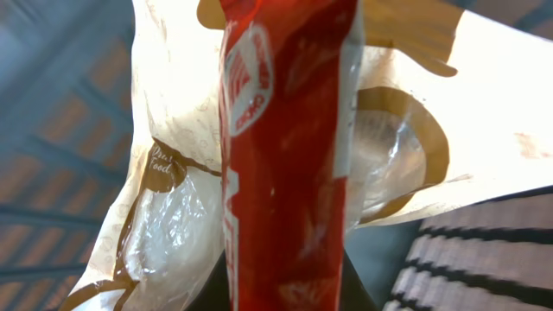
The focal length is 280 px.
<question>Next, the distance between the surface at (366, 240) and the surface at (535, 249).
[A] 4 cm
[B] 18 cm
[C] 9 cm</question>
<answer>B</answer>
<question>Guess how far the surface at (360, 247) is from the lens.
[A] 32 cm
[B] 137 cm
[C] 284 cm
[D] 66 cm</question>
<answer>A</answer>
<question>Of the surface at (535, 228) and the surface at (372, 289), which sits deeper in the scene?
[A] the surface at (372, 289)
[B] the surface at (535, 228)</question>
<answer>A</answer>
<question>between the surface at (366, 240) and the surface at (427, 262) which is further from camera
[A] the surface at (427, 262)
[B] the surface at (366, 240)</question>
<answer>B</answer>
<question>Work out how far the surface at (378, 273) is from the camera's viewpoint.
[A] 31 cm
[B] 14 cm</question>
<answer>A</answer>
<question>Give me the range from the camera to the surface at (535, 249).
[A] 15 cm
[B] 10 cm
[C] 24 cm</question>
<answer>A</answer>
